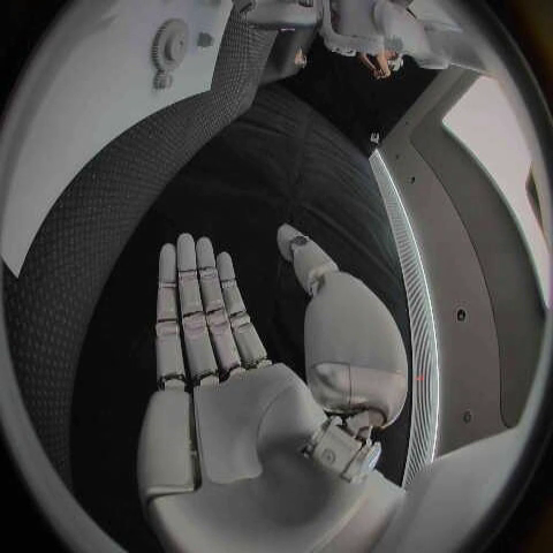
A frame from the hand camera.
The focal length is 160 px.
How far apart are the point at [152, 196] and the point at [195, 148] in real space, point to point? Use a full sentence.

The real-world distance between the point at [152, 196] and the point at [195, 148] is approximately 0.162 m.

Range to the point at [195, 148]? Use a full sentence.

The point at [195, 148] appears at a camera distance of 0.311 m.

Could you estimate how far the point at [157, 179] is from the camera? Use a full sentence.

Relative to the camera, the point at [157, 179] sits at a depth of 0.222 m.

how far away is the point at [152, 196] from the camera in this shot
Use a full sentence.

The scene depth at the point at [152, 196] is 0.229 m.

